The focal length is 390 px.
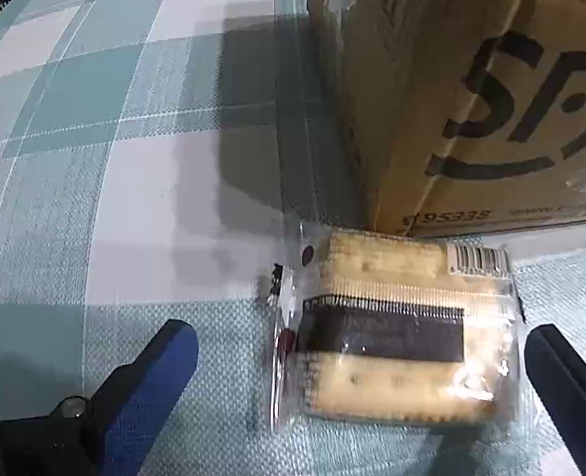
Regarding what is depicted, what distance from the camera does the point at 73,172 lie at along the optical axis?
0.18m

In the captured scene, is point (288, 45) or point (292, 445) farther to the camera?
point (288, 45)

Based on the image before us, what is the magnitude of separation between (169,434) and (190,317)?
0.05m

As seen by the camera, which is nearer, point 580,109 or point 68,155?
point 580,109

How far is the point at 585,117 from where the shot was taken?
3.41 inches

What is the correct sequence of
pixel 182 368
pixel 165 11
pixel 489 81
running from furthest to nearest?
pixel 165 11 → pixel 182 368 → pixel 489 81

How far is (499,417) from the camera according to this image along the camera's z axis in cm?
11.6

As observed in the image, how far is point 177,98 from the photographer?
0.668 ft

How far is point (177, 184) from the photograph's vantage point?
0.18 meters

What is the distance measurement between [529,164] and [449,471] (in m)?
0.11

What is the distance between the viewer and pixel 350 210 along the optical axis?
0.554 ft

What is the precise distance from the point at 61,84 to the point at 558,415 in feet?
1.00

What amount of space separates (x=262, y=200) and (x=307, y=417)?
9.2 centimetres

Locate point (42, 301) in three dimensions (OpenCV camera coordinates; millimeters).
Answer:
(-116, 30, 152)

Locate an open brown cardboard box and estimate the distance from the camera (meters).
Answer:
[532, 117], 0.088 meters

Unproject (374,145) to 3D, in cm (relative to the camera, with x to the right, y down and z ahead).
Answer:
(2.7, -3.1, 12.7)

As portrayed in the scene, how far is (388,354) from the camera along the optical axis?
121mm

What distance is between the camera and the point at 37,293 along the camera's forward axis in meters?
0.15
